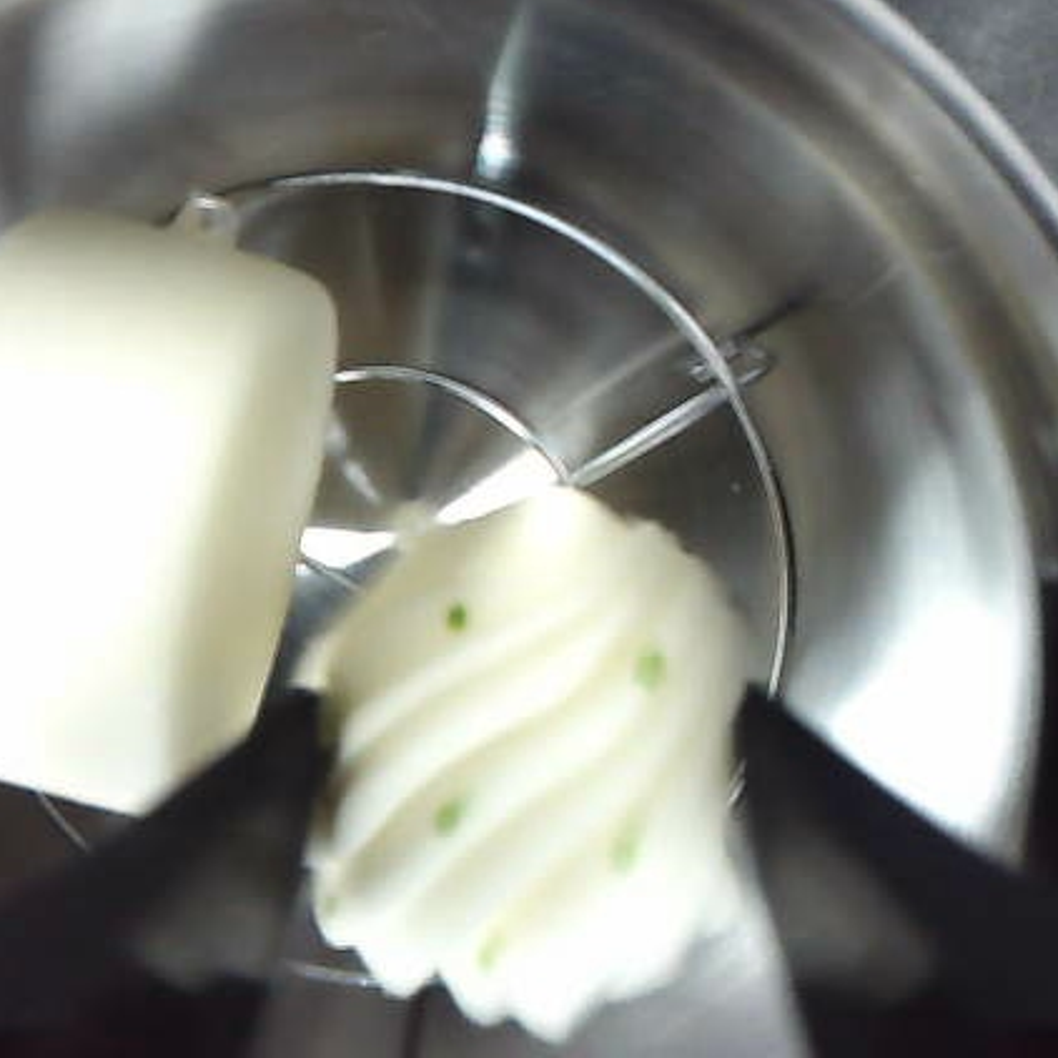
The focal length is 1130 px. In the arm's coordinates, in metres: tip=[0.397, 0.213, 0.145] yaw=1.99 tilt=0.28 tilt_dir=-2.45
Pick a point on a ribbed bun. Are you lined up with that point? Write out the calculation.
Ribbed bun: pixel (532, 793)
Going straight down, the gripper lands at: (535, 724)
Error right in the image ≈ 0.000 m
Error up in the image ≈ -0.002 m
Image right, in the arm's axes = (cos(yaw), sin(yaw)) = (cos(1.99), sin(1.99)) = (-0.407, 0.913)
Image up, in the arm's axes = (-sin(yaw), cos(yaw)) = (-0.913, -0.407)
Move = error right · image right + error up · image up = 0.000 · (-0.407, 0.913) + (-0.002) · (-0.913, -0.407) = (0.002, 0.001) m
Goal = tip + move = (0.397, 0.213) + (0.002, 0.001) = (0.399, 0.214) m
Length of the move = √(0.002² + 0.001²) = 0.002 m
Lined up (within 0.02 m)? 0.002 < 0.02, so yes
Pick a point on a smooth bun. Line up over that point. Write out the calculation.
Smooth bun: pixel (78, 507)
Going straight down, the gripper lands at: (535, 724)
Error right in the image ≈ -0.041 m
Error up in the image ≈ 0.026 m
Image right, in the arm's axes = (cos(yaw), sin(yaw)) = (cos(1.99), sin(1.99)) = (-0.407, 0.913)
Image up, in the arm's axes = (-sin(yaw), cos(yaw)) = (-0.913, -0.407)
Move = error right · image right + error up · image up = -0.041 · (-0.407, 0.913) + 0.026 · (-0.913, -0.407) = (-0.007, -0.048) m
Goal = tip + move = (0.397, 0.213) + (-0.007, -0.048) = (0.390, 0.165) m
Length of the move = √((-0.007)² + (-0.048)²) = 0.049 m
Lined up before moving (within 0.02 m)? 0.049 ≥ 0.02, so no
